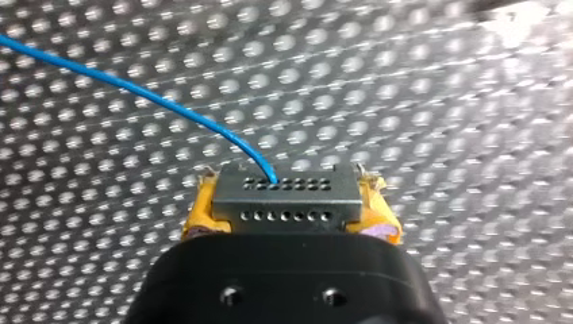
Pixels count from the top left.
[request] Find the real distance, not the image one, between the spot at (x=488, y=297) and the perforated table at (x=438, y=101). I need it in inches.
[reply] approximately 6.0 inches
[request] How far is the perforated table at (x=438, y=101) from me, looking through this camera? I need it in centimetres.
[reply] approximately 25.2 centimetres
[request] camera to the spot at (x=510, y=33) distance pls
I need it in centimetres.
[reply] approximately 23.8 centimetres
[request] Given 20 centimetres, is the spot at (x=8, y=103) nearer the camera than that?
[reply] no
